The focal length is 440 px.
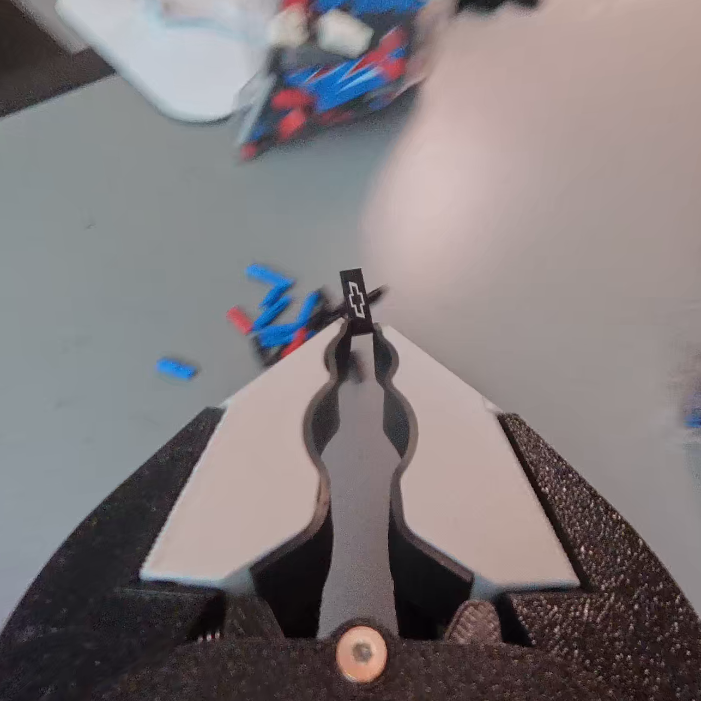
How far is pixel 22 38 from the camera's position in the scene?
0.992ft

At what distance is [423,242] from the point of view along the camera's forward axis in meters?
0.264

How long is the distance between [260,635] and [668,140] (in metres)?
0.426

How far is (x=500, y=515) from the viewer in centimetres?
7.1

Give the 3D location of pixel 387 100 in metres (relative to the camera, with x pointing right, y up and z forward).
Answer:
(0.023, 0.152, 0.276)

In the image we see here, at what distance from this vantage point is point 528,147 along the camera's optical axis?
0.314 m

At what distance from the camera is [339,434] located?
204mm

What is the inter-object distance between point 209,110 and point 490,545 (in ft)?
1.002

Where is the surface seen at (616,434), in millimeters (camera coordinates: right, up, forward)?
(137, -44, 219)

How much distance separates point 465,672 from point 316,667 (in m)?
0.017

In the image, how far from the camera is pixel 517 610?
2.28 inches

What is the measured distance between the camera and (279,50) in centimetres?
23.7

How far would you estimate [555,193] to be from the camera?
0.969ft

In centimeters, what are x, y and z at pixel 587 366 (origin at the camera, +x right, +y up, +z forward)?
(13.1, -0.9, 23.6)

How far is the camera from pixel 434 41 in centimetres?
29.2
